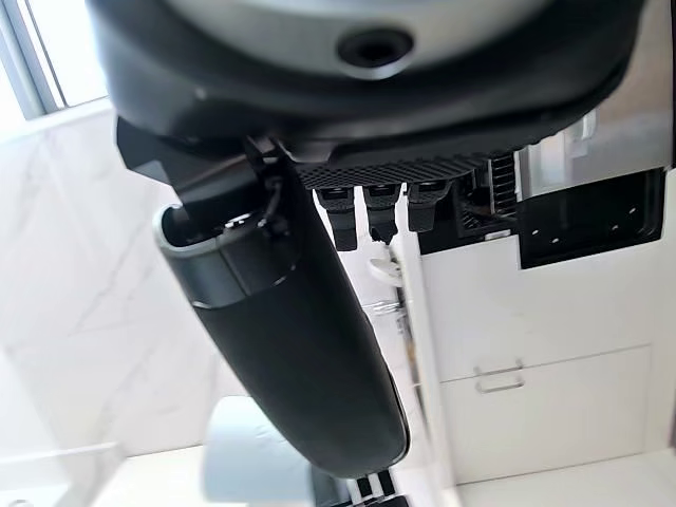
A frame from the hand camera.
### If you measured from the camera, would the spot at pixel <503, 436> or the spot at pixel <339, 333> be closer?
The spot at pixel <339, 333> sits closer.

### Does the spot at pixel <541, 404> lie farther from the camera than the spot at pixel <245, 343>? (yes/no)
Yes

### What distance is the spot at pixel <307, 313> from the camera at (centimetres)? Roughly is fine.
That's 6 centimetres.

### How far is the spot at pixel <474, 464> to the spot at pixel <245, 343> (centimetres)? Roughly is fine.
Estimated: 119 centimetres.

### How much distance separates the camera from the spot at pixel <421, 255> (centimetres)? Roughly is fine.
It's about 79 centimetres away.

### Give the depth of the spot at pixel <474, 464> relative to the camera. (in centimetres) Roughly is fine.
It's about 99 centimetres away.

